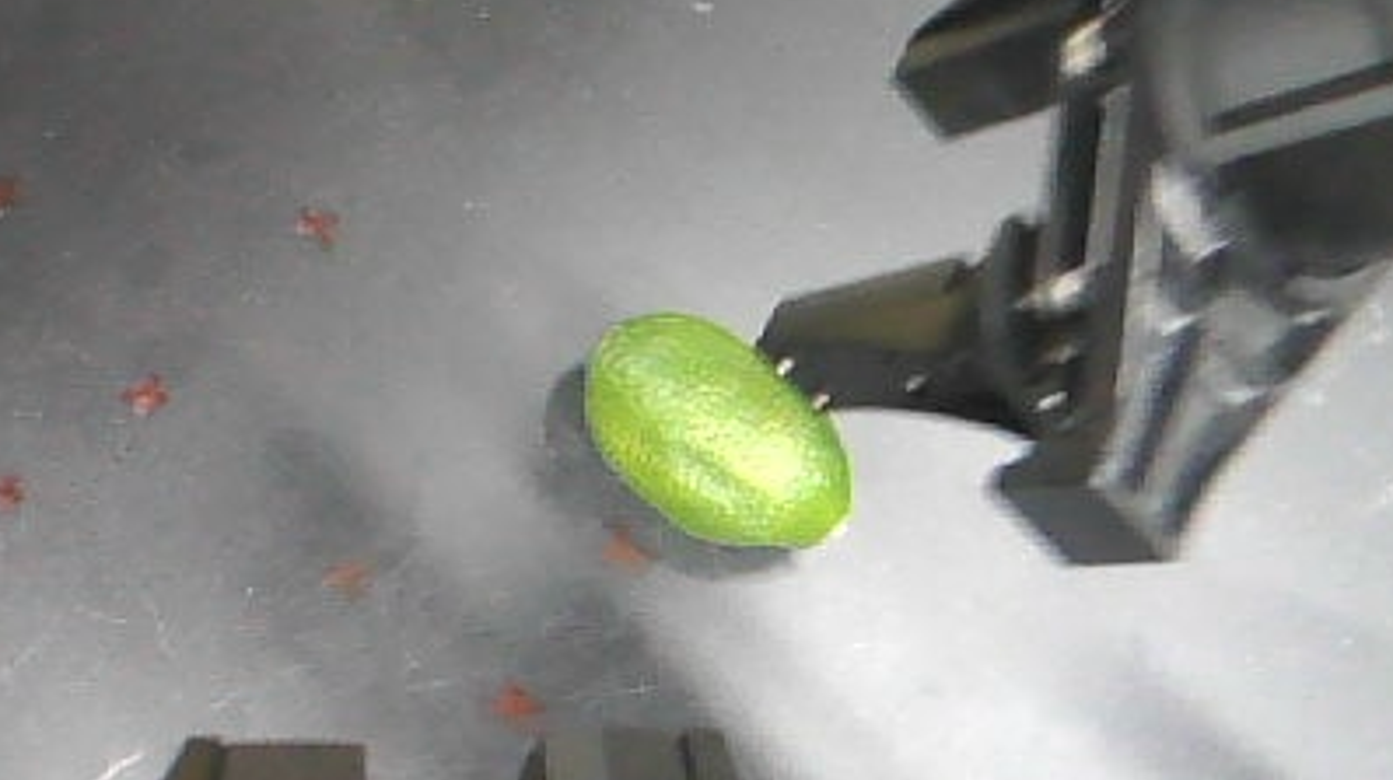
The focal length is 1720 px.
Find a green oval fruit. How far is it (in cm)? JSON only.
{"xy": [712, 438], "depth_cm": 46.2}
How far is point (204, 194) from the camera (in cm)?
52.1
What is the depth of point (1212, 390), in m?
0.286
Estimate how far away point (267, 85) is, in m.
0.535
